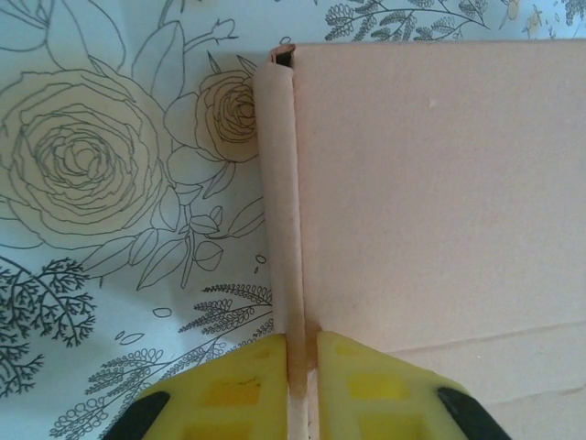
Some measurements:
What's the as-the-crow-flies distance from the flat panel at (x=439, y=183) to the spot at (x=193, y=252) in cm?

roughly 7.0 cm

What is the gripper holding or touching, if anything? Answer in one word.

Cardboard

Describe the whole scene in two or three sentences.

A flat piece of brown cardboard with a folded edge lies on a pale surface printed with line-drawn flowers and leaves. Two yellow gripper fingers with dark parts at their sides reach in from the bottom of the view. The fingers are at the folded edge of the cardboard.

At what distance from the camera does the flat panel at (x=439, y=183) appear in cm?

roughly 8.6 cm

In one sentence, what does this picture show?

It shows a yellow two-fingered gripper at the folded edge of a brown cardboard piece lying on a floral-patterned surface.

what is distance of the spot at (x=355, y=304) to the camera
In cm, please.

roughly 8.8 cm

